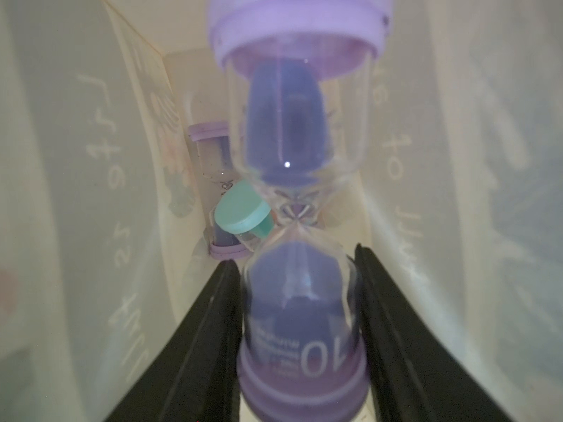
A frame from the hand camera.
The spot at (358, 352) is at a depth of 7.5 cm.
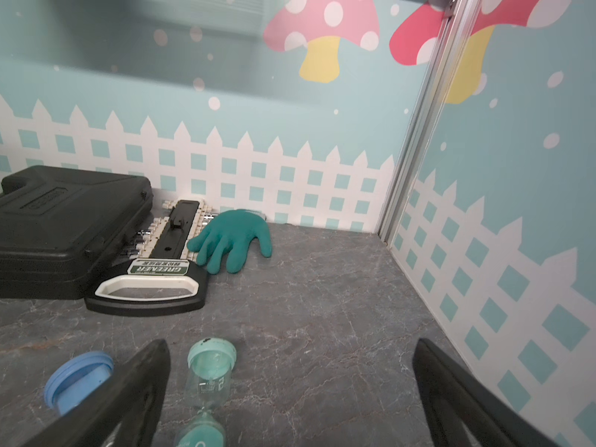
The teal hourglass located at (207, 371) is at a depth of 22.3 cm.
